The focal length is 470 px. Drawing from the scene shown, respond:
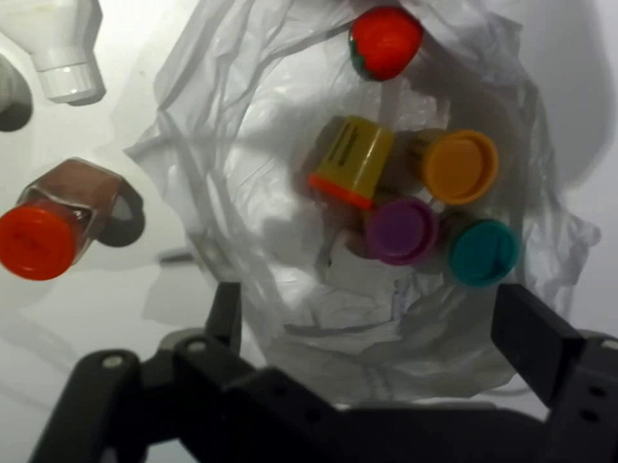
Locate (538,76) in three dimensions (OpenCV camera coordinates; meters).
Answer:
(0.174, -0.118, 0.372)

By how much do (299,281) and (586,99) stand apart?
0.881ft

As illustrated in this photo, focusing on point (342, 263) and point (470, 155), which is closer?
point (470, 155)

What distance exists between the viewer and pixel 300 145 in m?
0.357

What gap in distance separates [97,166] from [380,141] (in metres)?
0.207

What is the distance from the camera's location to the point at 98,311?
1.276 ft

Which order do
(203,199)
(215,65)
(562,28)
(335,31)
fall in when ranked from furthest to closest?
(562,28), (335,31), (203,199), (215,65)

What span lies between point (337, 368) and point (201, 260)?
0.407 feet

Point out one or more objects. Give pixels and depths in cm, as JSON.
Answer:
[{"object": "yellow tub", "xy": [357, 157], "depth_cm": 33.1}, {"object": "red strawberry", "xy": [387, 41], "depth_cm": 30.6}]

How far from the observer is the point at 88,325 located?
0.393 meters

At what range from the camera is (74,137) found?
13.21 inches

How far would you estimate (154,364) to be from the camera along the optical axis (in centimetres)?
11.4

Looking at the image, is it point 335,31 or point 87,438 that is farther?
point 335,31

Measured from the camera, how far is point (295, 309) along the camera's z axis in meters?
0.402

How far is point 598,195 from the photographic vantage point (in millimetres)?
418

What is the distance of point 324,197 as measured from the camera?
37.6cm

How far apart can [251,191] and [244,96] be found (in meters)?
0.071

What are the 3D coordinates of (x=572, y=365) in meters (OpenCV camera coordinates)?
(0.056, 0.029, 0.105)
